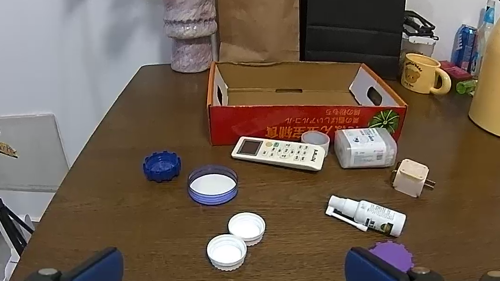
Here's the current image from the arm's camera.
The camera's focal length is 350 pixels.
> What distance separates the dark blue cap from the camera? Answer in a sentence.
The range from the camera to the dark blue cap is 48.8 centimetres.
> Before I do anything, I need to know how wide the spray bottle is. Answer in a sentence.
To fit around the spray bottle, the fingers should spread 3.7 centimetres.
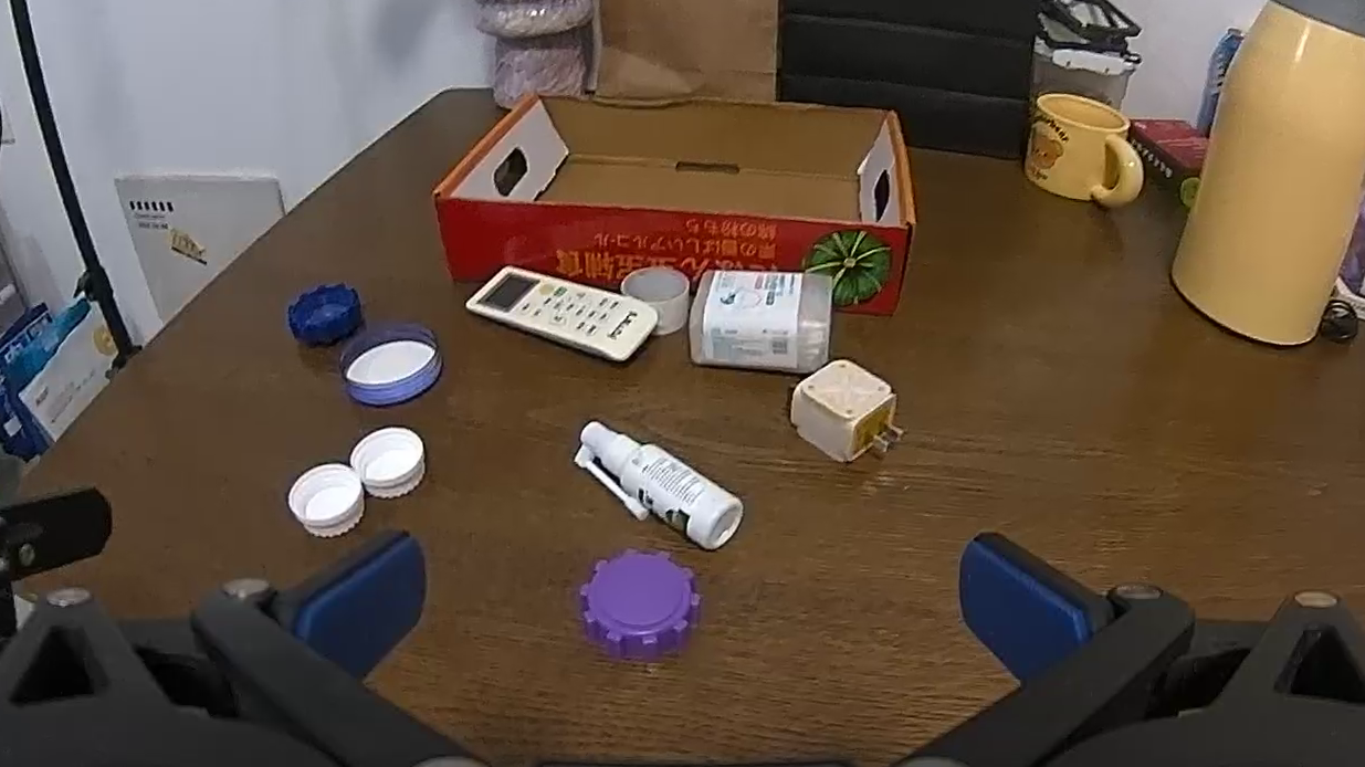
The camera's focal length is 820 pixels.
> What distance separates the purple cap located at <639, 601> from the camera? Answer in a sentence.
The range from the camera to the purple cap located at <639, 601> is 34.6 centimetres.
